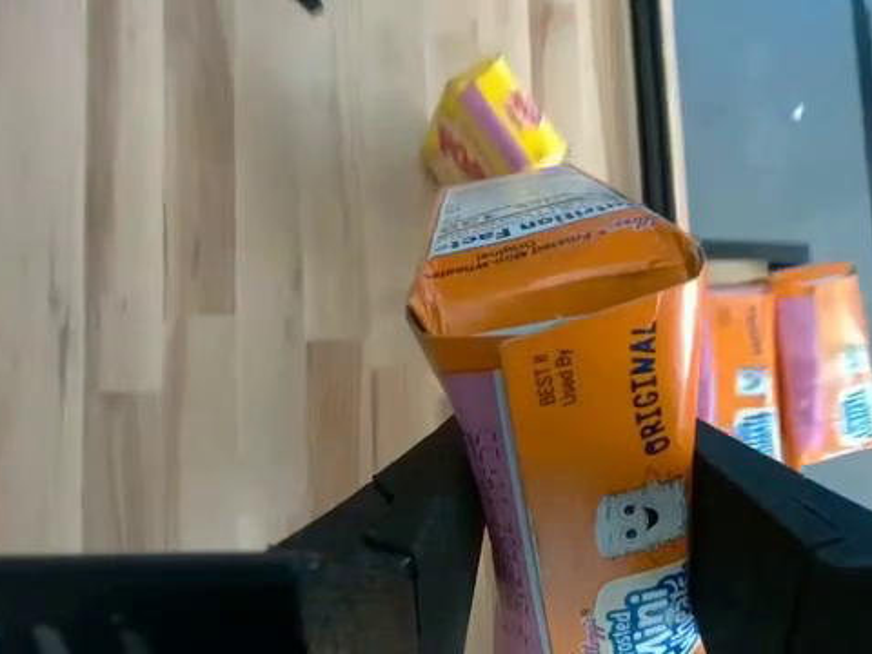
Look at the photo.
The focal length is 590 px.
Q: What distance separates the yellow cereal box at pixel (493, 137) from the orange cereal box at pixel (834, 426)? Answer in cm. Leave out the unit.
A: 23.2
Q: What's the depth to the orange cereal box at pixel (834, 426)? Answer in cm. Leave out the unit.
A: 21.2
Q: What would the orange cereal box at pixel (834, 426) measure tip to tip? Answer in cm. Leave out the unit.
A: 7.0
